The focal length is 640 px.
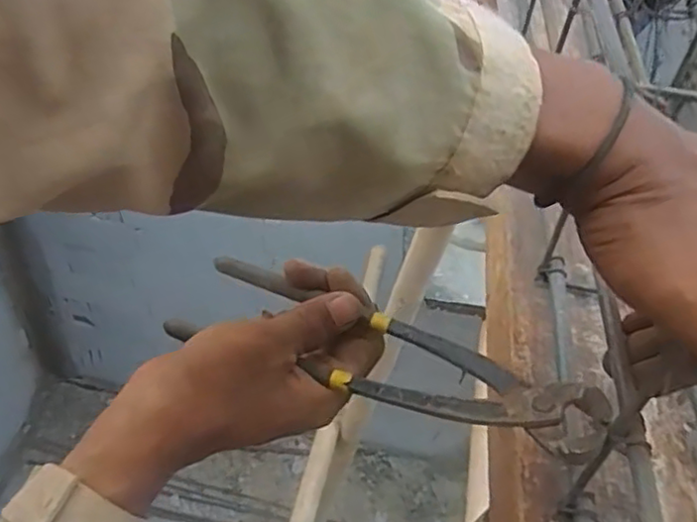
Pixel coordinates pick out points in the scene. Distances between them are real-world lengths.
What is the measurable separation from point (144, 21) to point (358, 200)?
10.1cm

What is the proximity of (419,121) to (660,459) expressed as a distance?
26.9 cm

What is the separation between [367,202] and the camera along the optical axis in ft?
0.796

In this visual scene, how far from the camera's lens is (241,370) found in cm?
29.2

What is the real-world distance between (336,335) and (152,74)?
0.196 meters

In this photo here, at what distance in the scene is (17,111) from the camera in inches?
6.88

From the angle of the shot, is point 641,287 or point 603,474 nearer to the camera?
point 641,287

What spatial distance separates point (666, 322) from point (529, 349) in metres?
0.190

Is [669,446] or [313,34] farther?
[669,446]

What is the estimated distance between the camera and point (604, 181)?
0.242 meters

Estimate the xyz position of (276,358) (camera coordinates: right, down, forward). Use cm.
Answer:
(-3.5, 4.6, 30.2)

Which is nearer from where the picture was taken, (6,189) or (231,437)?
(6,189)

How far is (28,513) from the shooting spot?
11.06 inches

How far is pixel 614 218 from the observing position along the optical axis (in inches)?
9.62

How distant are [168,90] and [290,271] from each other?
18.6 centimetres

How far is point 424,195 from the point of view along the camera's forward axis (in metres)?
0.236

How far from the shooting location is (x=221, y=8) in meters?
0.181

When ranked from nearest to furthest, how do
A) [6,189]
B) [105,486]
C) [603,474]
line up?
[6,189] → [105,486] → [603,474]

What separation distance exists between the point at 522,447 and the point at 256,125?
0.818 feet

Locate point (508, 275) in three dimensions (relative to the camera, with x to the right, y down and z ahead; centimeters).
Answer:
(10.9, 1.0, 45.5)

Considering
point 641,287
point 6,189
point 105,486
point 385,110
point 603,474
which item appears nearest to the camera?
point 6,189

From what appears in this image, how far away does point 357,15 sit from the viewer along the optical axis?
7.95 inches

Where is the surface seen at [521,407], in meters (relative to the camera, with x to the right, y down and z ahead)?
(0.077, 0.066, 0.296)
